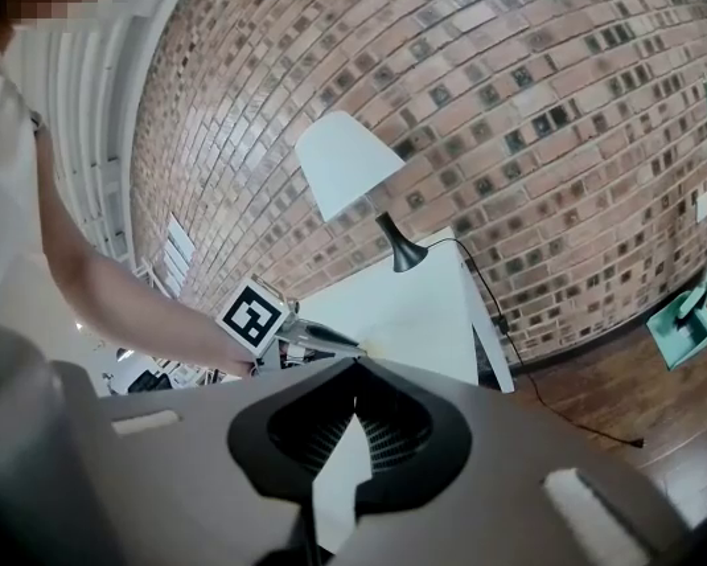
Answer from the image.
The 3D distance between pixel (246, 271) and pixel (464, 127) comes to 1.038 metres.
The distance from the camera to pixel (434, 117) is 0.349 metres.
Relative to the camera, pixel (241, 183) sits at a depth of 0.644 metres.
Pixel (333, 151) appears at a camera distance of 0.310 metres.
Measured from the camera, pixel (464, 127) is 0.339 metres away.
The real-world distance between pixel (391, 181) and pixel (196, 307) is approximately 2.010 metres.
The range from the camera to pixel (391, 181) is 0.475 metres.
